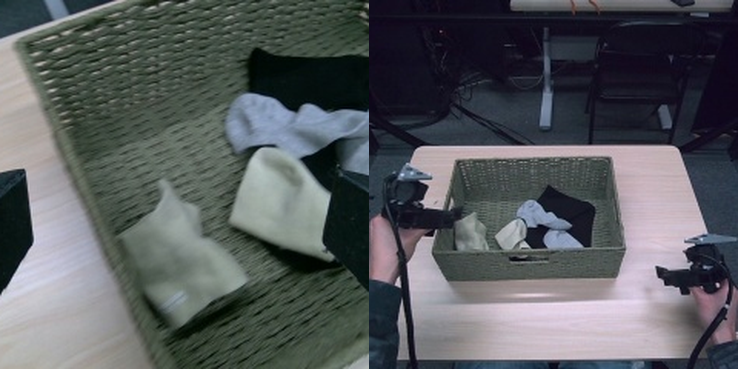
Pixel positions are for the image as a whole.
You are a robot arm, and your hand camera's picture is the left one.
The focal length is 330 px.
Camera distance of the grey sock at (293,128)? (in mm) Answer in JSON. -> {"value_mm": 306}
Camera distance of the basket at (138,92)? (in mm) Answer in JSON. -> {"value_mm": 328}
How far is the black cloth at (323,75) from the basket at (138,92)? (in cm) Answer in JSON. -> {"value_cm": 19.6}
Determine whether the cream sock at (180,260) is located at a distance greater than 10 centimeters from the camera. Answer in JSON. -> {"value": true}
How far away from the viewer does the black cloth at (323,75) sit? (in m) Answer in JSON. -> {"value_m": 0.364}
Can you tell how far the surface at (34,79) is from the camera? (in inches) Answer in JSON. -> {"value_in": 8.2}
